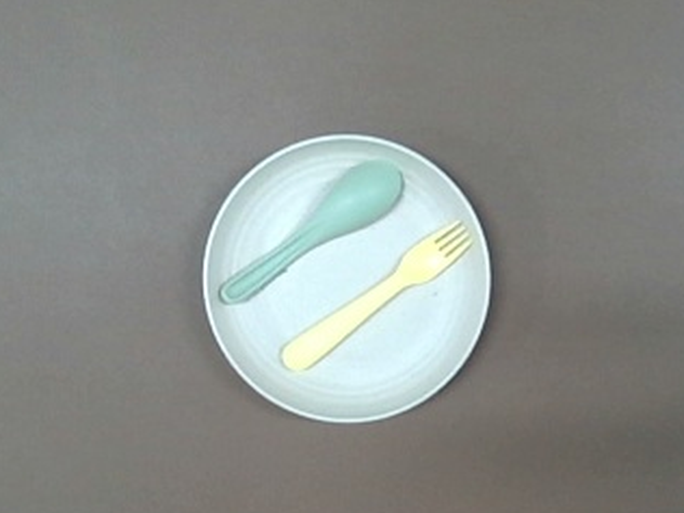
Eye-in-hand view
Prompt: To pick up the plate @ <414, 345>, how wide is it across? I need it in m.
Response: 0.200 meters

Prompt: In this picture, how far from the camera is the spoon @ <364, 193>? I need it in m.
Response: 0.575 meters

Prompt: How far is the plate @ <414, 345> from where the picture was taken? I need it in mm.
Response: 604 millimeters

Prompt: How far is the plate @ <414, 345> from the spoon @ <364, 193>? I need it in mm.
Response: 113 millimeters

